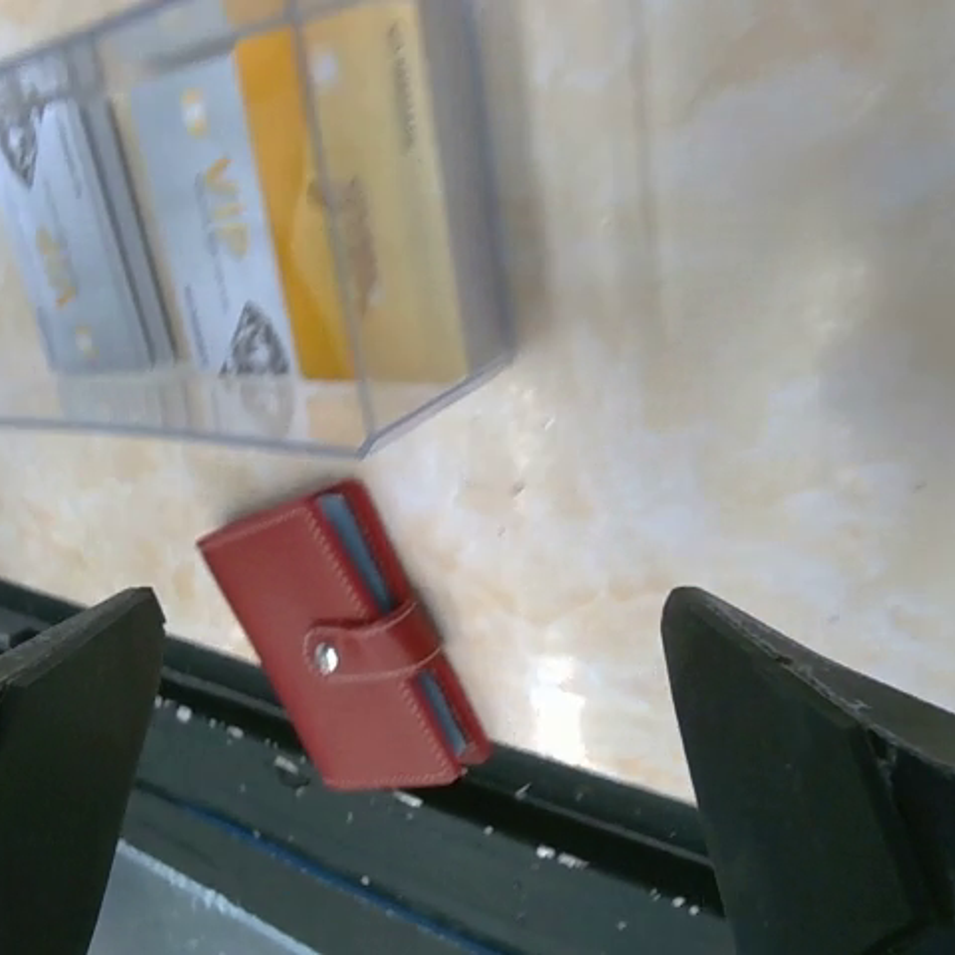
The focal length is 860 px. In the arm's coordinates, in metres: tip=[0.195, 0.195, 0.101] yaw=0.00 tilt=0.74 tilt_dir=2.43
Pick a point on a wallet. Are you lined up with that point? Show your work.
Wallet: at (301, 562)
Where the gripper would land if it went straight down: (621, 448)
Gap right in the image: about -0.099 m
Gap up in the image: about -0.057 m
Image right, in the arm's axes = (cos(yaw), sin(yaw)) = (cos(0.00), sin(0.00)) = (1.000, 0.000)
Image up, in the arm's axes = (-sin(yaw), cos(yaw)) = (0.000, 1.000)
Move = gap right * image right + gap up * image up = -0.099 * (1.000, 0.000) + (-0.057) * (0.000, 1.000) = (-0.099, -0.057) m
New position = tip + move = (0.195, 0.195) + (-0.099, -0.057) = (0.096, 0.138) m
Length of the move = sqrt((-0.099)^2 + (-0.057)^2) = 0.114 m
Lined up (within 0.02 m)? 0.114 >= 0.02, so no
